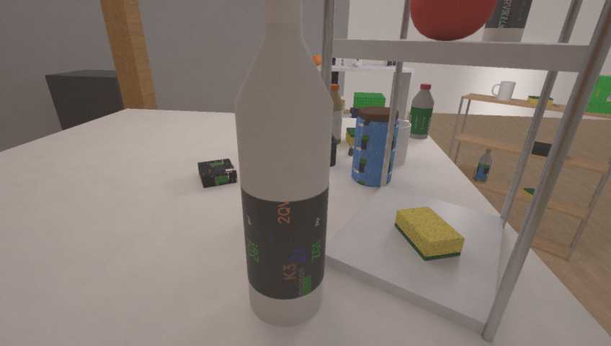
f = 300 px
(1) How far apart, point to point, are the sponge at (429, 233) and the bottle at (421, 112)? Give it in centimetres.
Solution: 59.2 centimeters
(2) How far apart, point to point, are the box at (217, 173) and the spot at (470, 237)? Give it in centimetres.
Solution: 46.7 centimeters
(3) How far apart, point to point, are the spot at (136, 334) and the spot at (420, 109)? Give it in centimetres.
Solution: 86.2 centimeters
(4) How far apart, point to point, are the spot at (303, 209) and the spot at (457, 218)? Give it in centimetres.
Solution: 34.1 centimeters
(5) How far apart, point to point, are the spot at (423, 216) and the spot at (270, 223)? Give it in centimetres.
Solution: 26.8 centimeters
